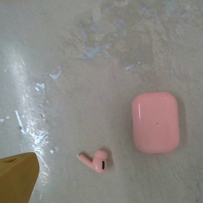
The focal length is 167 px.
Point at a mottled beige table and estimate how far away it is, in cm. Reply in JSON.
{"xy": [49, 51], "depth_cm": 18.0}
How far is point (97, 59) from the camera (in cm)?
17.9
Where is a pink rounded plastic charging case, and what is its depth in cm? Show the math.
Pixel: (155, 122)
Edge pixels: (153, 92), (157, 152)
Size in pixels = sqrt((157 - 153)**2 + (152 - 92)**2) = 60 px
Real size ~ 5.8 cm
Distance from the camera = focal length * real size / size in pixels = 167 * 5.8 / 60 = 16.1 cm
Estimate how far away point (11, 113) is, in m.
0.18
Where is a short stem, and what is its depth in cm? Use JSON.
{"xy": [95, 160], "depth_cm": 16.5}
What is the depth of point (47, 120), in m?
0.18
